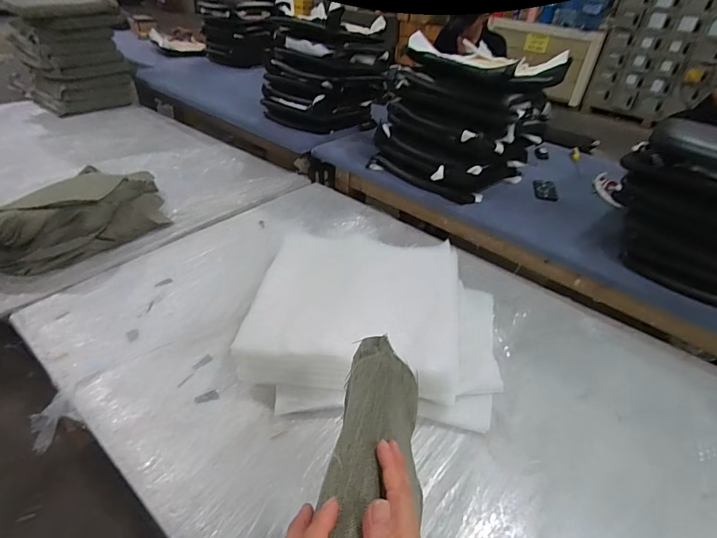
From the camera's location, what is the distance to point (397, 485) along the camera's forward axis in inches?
14.72

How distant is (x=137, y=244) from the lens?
55.24 inches

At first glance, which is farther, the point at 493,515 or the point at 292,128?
the point at 292,128

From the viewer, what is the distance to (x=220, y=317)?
113.9 centimetres

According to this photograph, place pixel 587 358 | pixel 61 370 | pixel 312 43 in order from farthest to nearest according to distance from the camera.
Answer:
pixel 312 43 > pixel 587 358 > pixel 61 370

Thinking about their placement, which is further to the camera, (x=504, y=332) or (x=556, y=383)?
(x=504, y=332)

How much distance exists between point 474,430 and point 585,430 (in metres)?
0.265

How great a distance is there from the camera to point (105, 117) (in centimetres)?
238.2

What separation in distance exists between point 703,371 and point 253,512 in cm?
116.0

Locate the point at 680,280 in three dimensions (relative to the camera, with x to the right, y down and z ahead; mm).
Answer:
(928, 35, 1175)

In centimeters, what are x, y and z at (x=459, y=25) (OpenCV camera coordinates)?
(54.6, -131.1, 219.5)

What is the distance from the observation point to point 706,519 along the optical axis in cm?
79.2

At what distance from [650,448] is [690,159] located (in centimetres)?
71.1

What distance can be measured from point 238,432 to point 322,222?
88.0cm

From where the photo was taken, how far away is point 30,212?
3.855ft

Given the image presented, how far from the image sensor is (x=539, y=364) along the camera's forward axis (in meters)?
1.084

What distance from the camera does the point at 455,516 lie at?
77.8cm

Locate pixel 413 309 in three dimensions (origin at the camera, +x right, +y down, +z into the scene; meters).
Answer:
(0.140, 0.103, 1.033)

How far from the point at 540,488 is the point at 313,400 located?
505 millimetres

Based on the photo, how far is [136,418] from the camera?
35.75 inches

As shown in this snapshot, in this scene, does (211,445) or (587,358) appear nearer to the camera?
(211,445)

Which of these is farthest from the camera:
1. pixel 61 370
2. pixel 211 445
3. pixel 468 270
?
pixel 468 270

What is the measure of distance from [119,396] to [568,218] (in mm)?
1485
